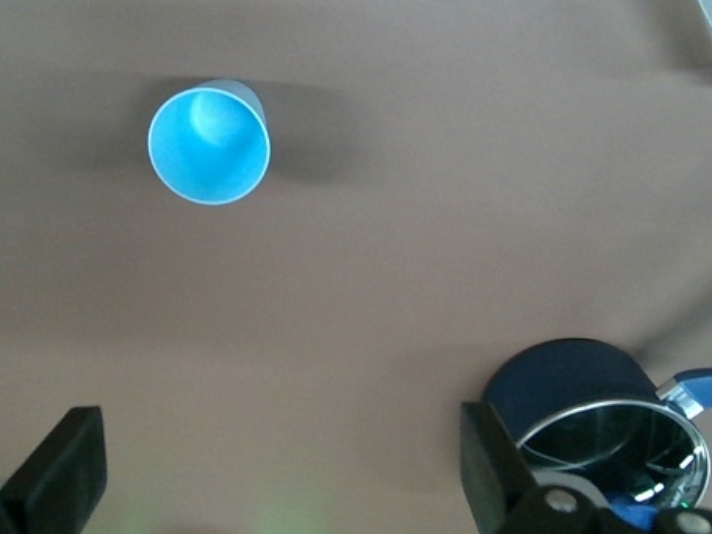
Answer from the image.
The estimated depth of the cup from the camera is 44.8 centimeters.
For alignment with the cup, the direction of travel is left.
